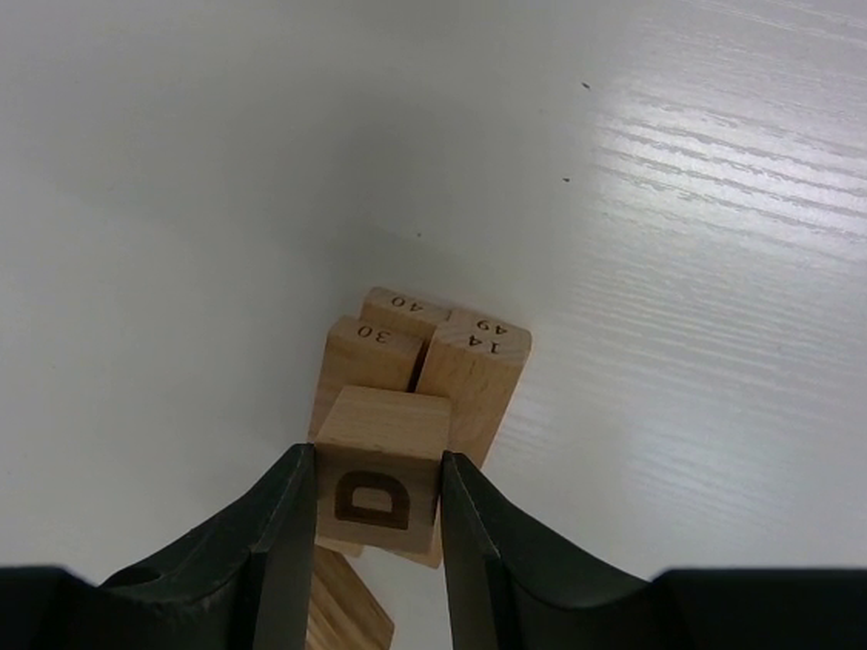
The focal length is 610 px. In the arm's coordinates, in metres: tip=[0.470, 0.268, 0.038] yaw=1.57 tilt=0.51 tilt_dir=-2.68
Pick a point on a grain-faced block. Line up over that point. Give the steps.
Grain-faced block: pixel (381, 444)
Spot straight below the gripper: (375, 462)
Offset right in the image ≈ 0.004 m
Offset up in the image ≈ 0.010 m
Image right, in the arm's axes = (cos(yaw), sin(yaw)) = (cos(1.57), sin(1.57)) = (0.001, 1.000)
Image up, in the arm's axes = (-sin(yaw), cos(yaw)) = (-1.000, 0.001)
Move = offset right × image right + offset up × image up = 0.004 × (0.001, 1.000) + 0.010 × (-1.000, 0.001) = (-0.010, 0.004) m
New position = tip + move = (0.470, 0.268) + (-0.010, 0.004) = (0.460, 0.272) m
Length of the move = √((-0.010)² + 0.004²) = 0.011 m
Lined up before the move (within 0.02 m)? 0.011 < 0.02, so yes
